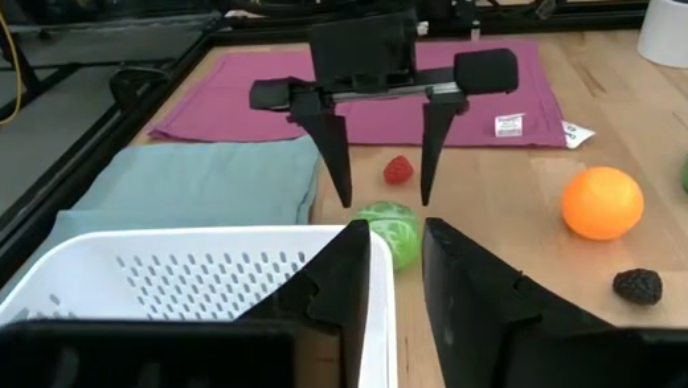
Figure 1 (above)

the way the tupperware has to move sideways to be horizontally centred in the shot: right.
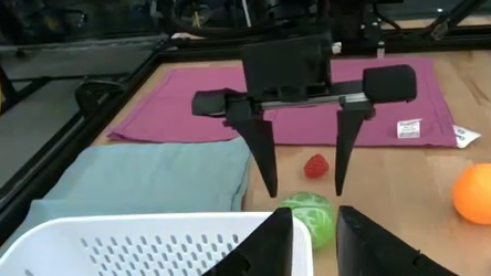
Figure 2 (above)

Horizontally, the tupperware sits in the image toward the left.
